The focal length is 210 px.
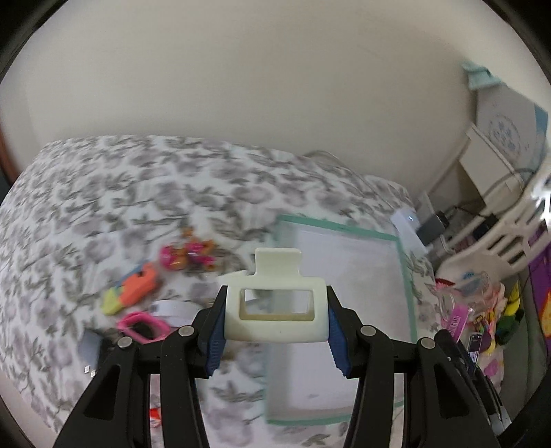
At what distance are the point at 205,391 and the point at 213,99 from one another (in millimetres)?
544

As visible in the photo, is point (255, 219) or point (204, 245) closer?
point (204, 245)

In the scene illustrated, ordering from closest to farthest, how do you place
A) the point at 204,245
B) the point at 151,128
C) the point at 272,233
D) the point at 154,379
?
the point at 154,379
the point at 204,245
the point at 272,233
the point at 151,128

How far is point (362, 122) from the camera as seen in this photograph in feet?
1.355

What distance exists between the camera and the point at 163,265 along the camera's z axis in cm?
25.8

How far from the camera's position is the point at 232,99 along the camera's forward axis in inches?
15.62

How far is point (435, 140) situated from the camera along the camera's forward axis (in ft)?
1.305

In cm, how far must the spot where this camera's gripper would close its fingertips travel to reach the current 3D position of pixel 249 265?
18.1

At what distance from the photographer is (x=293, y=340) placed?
0.091 meters

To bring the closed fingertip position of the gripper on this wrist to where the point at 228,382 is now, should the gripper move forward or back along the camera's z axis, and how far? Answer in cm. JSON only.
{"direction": "forward", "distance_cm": 8.4}

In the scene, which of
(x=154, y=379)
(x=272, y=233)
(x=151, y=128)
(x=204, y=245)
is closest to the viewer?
(x=154, y=379)

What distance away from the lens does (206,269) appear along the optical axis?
0.292 m

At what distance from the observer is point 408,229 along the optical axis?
0.385 metres

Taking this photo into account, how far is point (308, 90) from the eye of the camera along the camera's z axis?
37.0cm

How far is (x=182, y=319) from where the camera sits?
237 mm

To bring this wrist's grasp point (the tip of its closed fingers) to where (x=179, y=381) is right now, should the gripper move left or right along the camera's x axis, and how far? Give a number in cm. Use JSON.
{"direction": "left", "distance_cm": 2.9}

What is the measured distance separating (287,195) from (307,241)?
0.103m

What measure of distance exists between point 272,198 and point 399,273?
27.8 cm

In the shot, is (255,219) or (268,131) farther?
(268,131)

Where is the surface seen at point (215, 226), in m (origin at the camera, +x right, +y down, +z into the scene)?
(-0.094, -0.017, 0.331)

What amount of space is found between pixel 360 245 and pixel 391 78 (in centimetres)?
37.5

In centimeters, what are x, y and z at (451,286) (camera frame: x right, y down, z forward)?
(39.0, 11.0, 33.7)

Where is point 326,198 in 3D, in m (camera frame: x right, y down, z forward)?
(0.104, -0.077, 0.410)

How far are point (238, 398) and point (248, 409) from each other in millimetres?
20

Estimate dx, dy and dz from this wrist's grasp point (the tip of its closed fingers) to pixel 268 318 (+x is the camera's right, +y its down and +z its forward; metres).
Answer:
(-0.003, 0.005, -0.031)

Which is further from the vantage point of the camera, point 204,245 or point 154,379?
point 204,245

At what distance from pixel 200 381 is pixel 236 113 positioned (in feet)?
1.681
